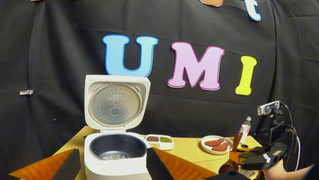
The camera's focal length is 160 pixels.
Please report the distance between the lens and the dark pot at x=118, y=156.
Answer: The camera is 0.575 metres from the dark pot at x=118, y=156.
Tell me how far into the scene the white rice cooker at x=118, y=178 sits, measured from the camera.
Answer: I'd estimate 0.318 metres.
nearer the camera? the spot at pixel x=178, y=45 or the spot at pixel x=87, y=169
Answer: The spot at pixel x=87, y=169 is nearer.
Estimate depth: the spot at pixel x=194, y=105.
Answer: Maybe 0.948 metres.
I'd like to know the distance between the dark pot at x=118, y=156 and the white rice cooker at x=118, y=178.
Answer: Roughly 0.274 metres in a straight line.
